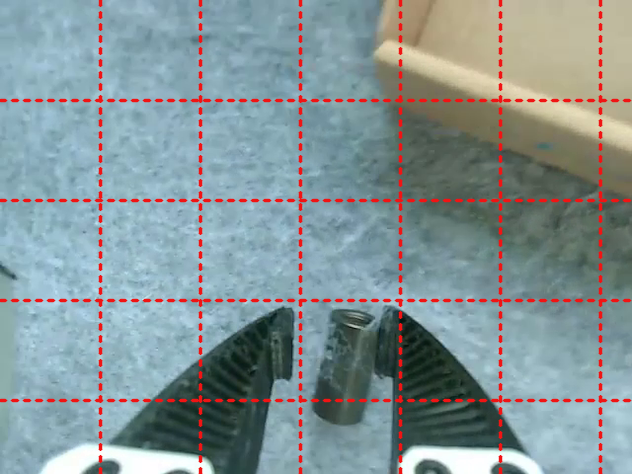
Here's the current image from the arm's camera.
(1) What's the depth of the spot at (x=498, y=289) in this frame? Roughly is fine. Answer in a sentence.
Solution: The camera's distance to the spot at (x=498, y=289) comes out to 145 millimeters.
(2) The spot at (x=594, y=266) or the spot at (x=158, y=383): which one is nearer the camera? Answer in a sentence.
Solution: Of the spot at (x=594, y=266) and the spot at (x=158, y=383), the lower depth value goes to the spot at (x=594, y=266).
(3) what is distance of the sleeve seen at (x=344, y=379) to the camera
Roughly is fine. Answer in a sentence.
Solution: The sleeve seen at (x=344, y=379) appears at a camera distance of 143 millimeters.
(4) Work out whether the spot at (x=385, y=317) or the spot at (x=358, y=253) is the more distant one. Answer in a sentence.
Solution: Measured from the camera, the farther of the spot at (x=385, y=317) and the spot at (x=358, y=253) is the spot at (x=358, y=253).
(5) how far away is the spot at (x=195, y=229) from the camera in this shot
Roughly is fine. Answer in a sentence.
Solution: Looking through the camera, the spot at (x=195, y=229) is about 165 millimeters away.
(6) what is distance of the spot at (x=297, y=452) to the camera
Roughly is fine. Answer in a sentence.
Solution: The spot at (x=297, y=452) is at a depth of 164 millimeters.
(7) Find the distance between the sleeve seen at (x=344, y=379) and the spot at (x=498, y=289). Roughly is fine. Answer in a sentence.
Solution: The real-world distance between the sleeve seen at (x=344, y=379) and the spot at (x=498, y=289) is approximately 58 millimeters.
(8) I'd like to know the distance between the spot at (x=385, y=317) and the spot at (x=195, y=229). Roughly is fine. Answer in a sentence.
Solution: The vector from the spot at (x=385, y=317) to the spot at (x=195, y=229) has a length of 80 millimeters.
